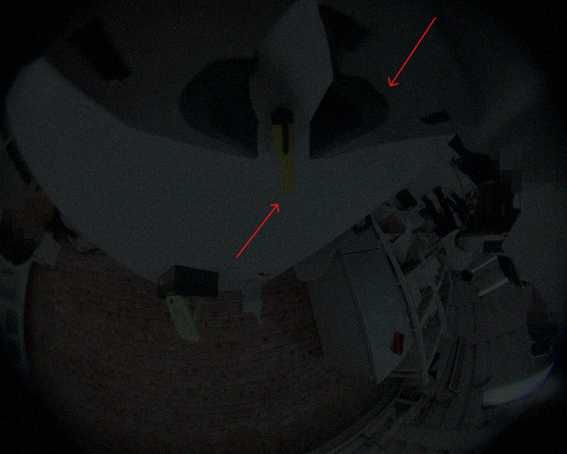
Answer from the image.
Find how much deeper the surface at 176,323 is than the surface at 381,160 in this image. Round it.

8 inches

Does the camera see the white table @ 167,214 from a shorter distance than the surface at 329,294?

Yep

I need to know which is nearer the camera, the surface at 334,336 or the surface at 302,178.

The surface at 302,178

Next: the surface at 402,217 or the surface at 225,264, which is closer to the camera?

The surface at 225,264

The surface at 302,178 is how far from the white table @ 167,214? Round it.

7 inches

